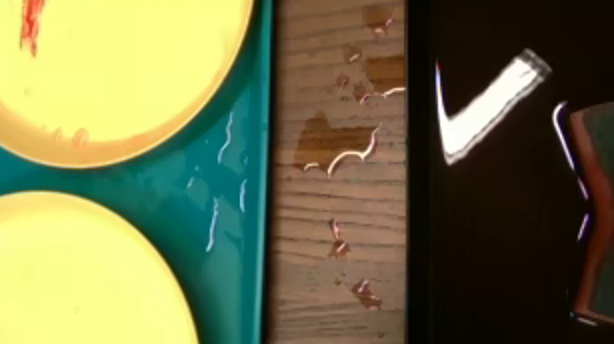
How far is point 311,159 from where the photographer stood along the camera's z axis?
1.039ft

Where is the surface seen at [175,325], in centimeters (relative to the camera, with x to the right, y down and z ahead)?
(-6.3, 7.3, 30.7)

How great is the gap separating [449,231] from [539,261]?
1.60 inches

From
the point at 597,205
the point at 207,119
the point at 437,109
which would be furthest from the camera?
the point at 207,119

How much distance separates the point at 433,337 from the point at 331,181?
8.6cm

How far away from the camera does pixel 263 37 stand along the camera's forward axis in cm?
31.7

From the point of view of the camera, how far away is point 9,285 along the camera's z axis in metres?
0.33

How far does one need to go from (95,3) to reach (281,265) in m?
0.17

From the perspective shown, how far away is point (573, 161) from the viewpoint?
11.34 inches

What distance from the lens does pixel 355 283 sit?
0.31 metres

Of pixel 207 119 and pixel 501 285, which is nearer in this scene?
pixel 501 285

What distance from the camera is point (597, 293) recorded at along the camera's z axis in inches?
10.28

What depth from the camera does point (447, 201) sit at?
29.8 cm

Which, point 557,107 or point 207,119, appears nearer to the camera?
point 557,107

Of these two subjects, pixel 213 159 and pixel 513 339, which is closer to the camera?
pixel 513 339

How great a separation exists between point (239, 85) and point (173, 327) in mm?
121

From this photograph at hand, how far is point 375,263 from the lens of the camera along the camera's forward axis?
0.31m

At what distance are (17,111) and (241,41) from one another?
0.13m

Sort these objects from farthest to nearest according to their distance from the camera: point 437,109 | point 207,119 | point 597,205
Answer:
1. point 207,119
2. point 437,109
3. point 597,205

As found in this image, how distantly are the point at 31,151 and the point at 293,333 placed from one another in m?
0.16

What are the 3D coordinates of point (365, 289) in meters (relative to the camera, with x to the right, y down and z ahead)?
(0.027, 0.055, 0.306)

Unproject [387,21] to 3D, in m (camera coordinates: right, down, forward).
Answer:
(0.038, -0.073, 0.315)

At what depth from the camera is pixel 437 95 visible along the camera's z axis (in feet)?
0.99
